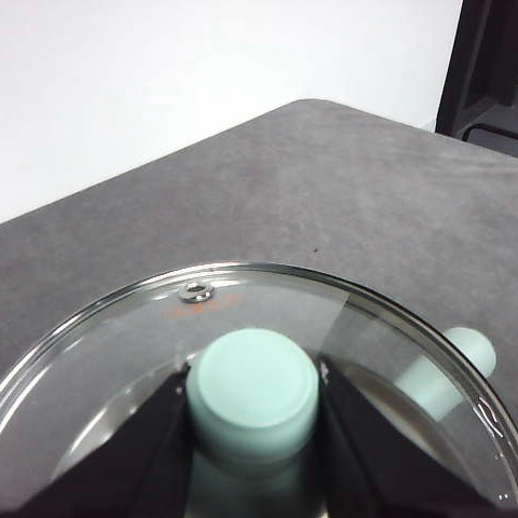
Input: How far into the scene is the mint-green knob located at (x=251, y=385), counting from the camera? Use a full sentence.
Output: Along the camera's viewing axis, the mint-green knob located at (x=251, y=385) is 10.1 cm out.
Input: What does the mint-green knob located at (x=251, y=385) measure across? Use a full sentence.
Output: The width of the mint-green knob located at (x=251, y=385) is 2.7 cm.
